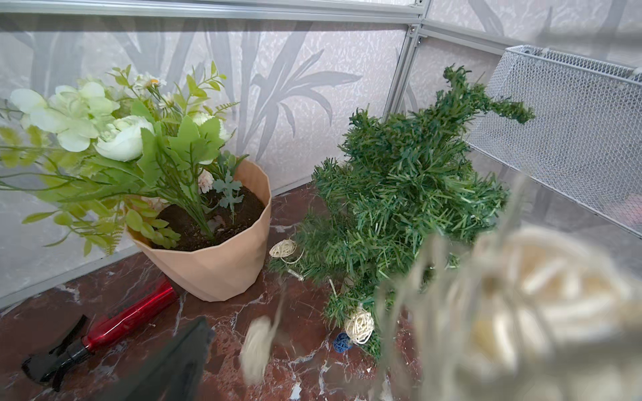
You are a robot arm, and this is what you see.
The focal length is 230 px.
Q1. Is the peach pot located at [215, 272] less than 180 millimeters away from the gripper tips or not?
A1. No.

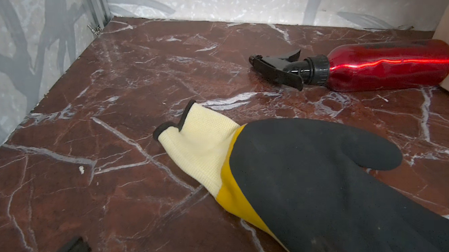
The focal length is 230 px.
Q2. Is the red spray bottle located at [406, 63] less than 400 millimeters away from the gripper tips or not?
A2. Yes.

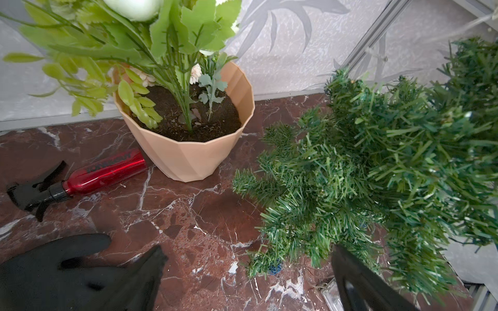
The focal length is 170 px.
Q3. Is the peach pot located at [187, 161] less than 100 millimeters away from the gripper tips or not?
A3. No.

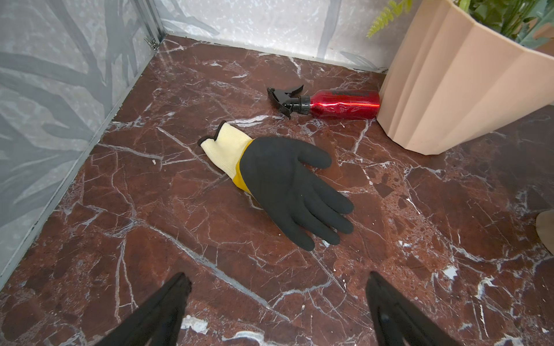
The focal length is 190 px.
Q4. Is the red spray bottle less than 100 millimeters away from the gripper tips or not?
A4. No.

